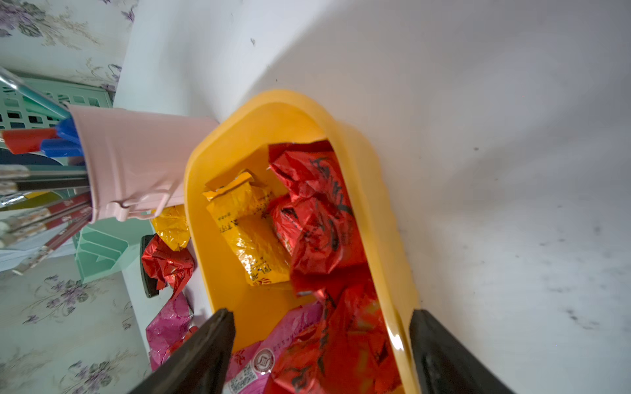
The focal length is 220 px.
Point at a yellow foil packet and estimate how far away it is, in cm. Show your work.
Location: (249, 238)
Endpoints: (229, 183), (283, 281)
Apparent size = sqrt((283 - 229)**2 + (281 - 183)**2) = 112 px
Real size ~ 8.4 cm
Depth = focal length * real size / apparent size = 220 * 8.4 / 112 = 16.5 cm
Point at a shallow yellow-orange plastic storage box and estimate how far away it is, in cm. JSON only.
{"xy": [238, 112], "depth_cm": 12.6}
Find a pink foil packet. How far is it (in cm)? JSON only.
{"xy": [273, 344], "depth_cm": 15.8}
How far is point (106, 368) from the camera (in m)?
0.642
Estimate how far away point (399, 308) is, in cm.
9.0
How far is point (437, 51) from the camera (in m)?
0.120
